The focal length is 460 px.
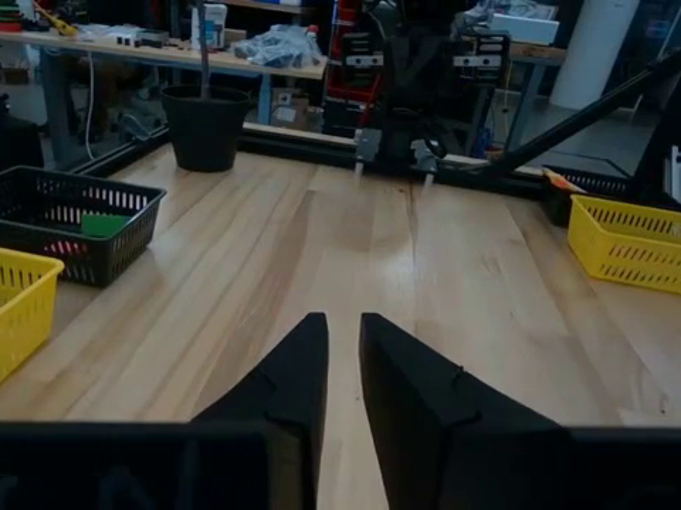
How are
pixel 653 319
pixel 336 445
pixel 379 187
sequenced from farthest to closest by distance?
pixel 379 187
pixel 653 319
pixel 336 445

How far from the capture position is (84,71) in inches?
99.47

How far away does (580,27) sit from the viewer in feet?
16.186

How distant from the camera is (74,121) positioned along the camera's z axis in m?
2.587

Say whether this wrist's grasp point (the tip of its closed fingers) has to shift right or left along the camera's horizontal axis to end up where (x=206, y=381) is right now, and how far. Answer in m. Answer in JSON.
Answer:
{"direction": "left", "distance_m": 0.089}

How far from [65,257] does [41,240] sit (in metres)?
0.021

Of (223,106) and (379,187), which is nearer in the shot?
(223,106)

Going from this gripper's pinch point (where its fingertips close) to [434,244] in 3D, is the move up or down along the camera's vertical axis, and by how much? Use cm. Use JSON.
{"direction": "up", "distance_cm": 3.2}

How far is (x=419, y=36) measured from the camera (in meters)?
0.498

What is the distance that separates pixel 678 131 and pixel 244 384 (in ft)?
2.535

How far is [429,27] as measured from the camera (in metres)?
0.505

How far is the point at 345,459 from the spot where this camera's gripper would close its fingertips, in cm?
17.6

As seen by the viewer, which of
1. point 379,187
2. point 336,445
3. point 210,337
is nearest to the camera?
point 336,445

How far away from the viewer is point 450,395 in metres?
0.067

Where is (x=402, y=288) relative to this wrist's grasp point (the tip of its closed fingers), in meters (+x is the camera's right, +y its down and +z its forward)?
(0.054, 0.011, 0.322)

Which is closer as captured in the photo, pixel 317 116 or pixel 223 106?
pixel 223 106

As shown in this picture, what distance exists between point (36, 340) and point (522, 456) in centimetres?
32.4

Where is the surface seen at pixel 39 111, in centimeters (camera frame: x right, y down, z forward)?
(-167.1, -79.9, 241.8)

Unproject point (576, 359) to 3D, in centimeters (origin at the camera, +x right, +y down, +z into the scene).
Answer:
(18.7, 8.3, 37.7)

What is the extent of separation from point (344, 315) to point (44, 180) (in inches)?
12.24

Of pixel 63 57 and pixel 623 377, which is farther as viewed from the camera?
pixel 63 57

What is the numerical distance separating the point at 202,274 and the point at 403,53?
0.317 metres

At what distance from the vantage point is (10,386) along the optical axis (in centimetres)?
26.0

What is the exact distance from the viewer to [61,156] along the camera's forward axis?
2.471 m

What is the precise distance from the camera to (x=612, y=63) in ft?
16.378

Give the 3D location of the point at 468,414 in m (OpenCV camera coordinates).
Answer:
(0.017, 0.021, 0.062)

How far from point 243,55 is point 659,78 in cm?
189.1
